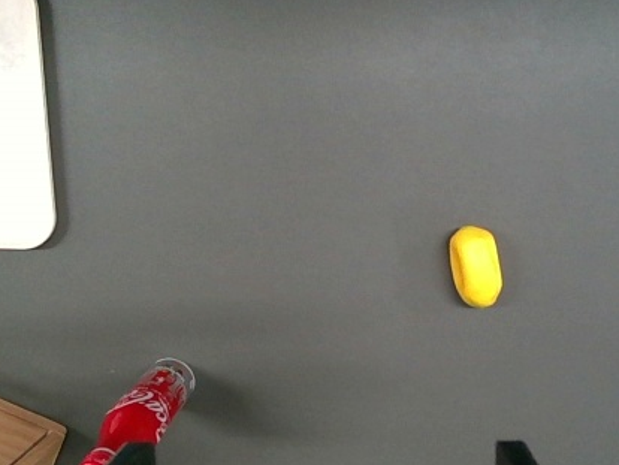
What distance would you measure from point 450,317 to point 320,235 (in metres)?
0.16

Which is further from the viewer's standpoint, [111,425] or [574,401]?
[574,401]

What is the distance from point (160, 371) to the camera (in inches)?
23.65

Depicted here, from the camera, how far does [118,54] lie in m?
0.58

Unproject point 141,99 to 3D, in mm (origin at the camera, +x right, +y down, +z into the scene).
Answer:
(-164, -130, 584)

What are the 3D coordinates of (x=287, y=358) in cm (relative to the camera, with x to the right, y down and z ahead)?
(-2.3, 13.5, 61.6)

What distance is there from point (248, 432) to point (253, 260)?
19.4cm

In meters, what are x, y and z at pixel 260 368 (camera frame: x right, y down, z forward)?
(-0.052, 0.147, 0.620)

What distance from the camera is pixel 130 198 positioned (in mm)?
601

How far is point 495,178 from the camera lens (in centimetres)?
56.8

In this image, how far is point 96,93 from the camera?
0.59m

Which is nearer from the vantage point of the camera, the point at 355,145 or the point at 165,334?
the point at 355,145

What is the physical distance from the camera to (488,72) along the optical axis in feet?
1.81

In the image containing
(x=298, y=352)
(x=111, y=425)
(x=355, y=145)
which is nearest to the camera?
(x=111, y=425)

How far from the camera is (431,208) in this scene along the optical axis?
1.896 feet

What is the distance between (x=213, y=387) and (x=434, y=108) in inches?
14.73

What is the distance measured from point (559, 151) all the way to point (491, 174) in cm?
7.2

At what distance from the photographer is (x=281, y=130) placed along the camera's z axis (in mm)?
578

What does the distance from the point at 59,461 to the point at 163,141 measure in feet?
1.24

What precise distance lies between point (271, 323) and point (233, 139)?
0.634 feet

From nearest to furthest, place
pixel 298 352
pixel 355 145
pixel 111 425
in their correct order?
pixel 111 425 → pixel 355 145 → pixel 298 352

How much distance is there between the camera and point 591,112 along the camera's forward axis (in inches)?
21.67
